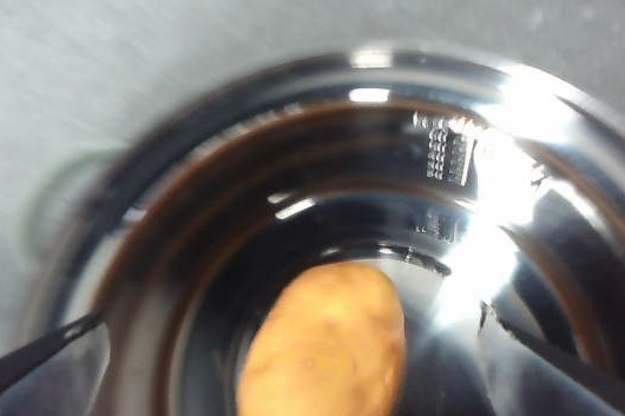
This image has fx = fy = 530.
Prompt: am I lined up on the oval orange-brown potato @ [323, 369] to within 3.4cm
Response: no

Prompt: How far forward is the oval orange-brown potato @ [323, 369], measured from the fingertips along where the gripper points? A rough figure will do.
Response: 5cm

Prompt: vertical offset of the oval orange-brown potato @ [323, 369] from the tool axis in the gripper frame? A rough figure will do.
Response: down 5cm

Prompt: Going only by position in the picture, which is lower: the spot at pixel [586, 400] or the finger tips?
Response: the spot at pixel [586, 400]

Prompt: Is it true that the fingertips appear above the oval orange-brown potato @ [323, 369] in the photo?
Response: yes

